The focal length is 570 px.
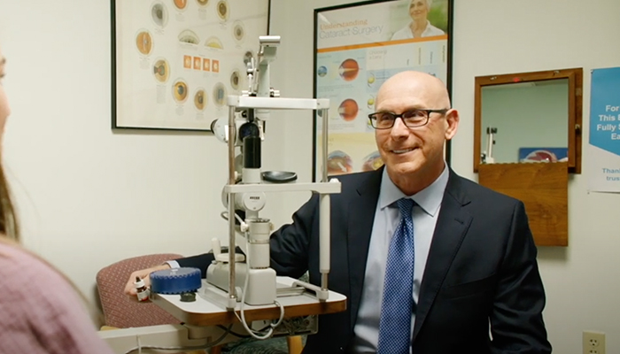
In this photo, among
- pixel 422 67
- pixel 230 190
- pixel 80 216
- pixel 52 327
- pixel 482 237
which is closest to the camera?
pixel 52 327

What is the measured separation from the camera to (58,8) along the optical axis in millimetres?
2197

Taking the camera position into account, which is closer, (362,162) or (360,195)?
(360,195)

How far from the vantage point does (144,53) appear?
252 centimetres

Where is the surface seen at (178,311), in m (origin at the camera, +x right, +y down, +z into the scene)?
(-0.28, 0.29, 1.22)

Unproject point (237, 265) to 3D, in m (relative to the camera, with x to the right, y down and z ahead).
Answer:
(-0.17, 0.21, 1.36)

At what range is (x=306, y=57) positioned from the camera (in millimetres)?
3342

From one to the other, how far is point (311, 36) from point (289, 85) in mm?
312

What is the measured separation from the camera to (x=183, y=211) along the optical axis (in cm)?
275

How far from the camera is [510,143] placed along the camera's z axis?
263 centimetres

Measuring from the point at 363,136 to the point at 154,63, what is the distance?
3.88ft

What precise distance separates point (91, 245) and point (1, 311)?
1.94m

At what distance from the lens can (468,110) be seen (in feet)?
9.11

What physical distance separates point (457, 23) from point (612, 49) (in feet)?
2.34

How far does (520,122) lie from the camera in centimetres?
262

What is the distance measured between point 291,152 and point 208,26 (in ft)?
2.98

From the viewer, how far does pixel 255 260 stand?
51.4 inches

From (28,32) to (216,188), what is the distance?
3.80ft

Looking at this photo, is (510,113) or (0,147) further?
(510,113)

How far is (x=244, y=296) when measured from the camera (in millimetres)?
1269

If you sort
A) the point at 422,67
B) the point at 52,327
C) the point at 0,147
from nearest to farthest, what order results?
1. the point at 52,327
2. the point at 0,147
3. the point at 422,67

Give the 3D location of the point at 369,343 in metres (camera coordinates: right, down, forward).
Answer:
(0.17, 0.48, 1.63)

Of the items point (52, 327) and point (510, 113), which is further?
point (510, 113)
